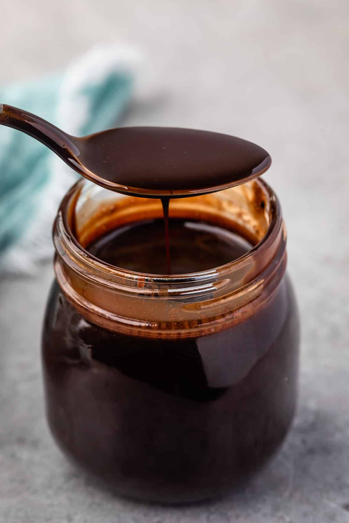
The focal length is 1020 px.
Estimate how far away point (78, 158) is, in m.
0.30
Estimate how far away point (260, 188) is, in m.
0.32
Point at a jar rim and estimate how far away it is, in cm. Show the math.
Position in the image: (172, 290)
Edges: (59, 286), (284, 270)
Size in pixels = sqrt((284 - 59)^2 + (286 - 270)^2) = 226 px
True size ≈ 6.5 cm
Depth = focal length * true size / size in pixels = 1020 * 6.5 / 226 = 29.3 cm
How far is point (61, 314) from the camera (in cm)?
31.1
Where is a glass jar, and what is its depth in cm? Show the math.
Position in the image: (170, 349)
Edges: (168, 501), (173, 200)
Size in pixels = sqrt((173 - 168)^2 + (501 - 200)^2) = 301 px
True size ≈ 9.0 cm
Depth = focal length * true size / size in pixels = 1020 * 9.0 / 301 = 30.5 cm
